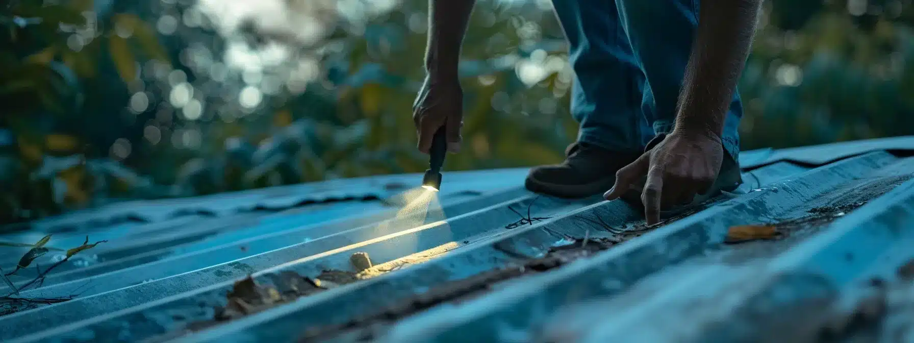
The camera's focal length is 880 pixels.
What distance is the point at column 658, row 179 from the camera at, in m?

Around 1.238 m

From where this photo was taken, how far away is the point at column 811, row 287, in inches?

Around 35.6 in

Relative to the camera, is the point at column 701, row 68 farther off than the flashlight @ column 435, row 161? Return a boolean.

False

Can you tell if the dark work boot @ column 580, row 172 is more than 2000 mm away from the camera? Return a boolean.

False

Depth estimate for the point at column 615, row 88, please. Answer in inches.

Around 67.6 in

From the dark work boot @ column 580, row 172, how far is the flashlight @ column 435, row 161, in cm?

Around 28.0 cm

